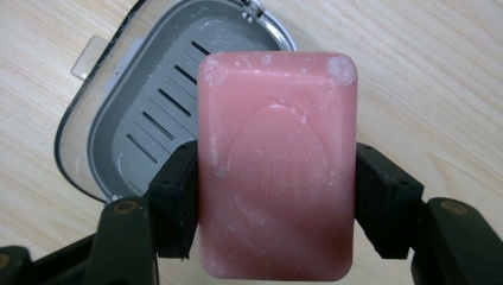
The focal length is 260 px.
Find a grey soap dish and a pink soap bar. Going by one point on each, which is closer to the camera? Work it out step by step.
Grey soap dish: at (129, 118), depth ≈ 15.1 cm
Pink soap bar: at (277, 97), depth ≈ 7.8 cm
Comparison: 7.8 < 15.1
Closer to the camera: pink soap bar
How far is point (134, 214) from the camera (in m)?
0.064
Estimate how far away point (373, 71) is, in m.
0.173
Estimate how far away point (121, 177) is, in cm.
14.8
